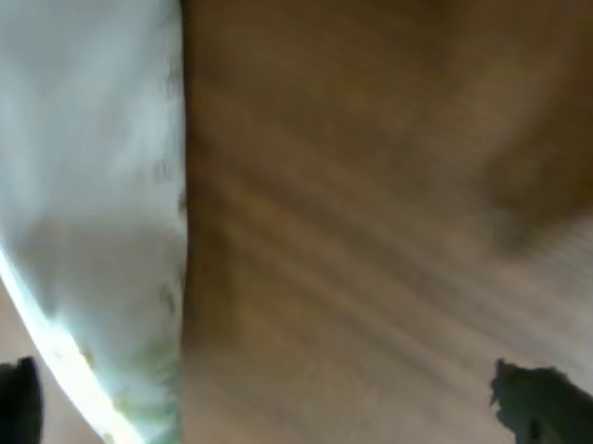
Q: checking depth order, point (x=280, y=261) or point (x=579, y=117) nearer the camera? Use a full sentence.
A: Comparing how far point (x=280, y=261) and point (x=579, y=117) are from the camera, the nearer is point (x=579, y=117).
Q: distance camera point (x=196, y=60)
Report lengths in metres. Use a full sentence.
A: The camera sees point (x=196, y=60) at a depth of 0.127 m.
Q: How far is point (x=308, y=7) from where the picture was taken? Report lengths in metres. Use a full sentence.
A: The estimated depth of point (x=308, y=7) from the camera is 0.111 m.
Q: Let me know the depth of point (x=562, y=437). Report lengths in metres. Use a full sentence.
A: Relative to the camera, point (x=562, y=437) sits at a depth of 0.076 m.
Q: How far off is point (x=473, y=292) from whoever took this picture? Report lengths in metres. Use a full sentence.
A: Along the camera's viewing axis, point (x=473, y=292) is 0.123 m out.
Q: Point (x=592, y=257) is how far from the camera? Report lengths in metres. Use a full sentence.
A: In camera coordinates, point (x=592, y=257) has a depth of 0.109 m.
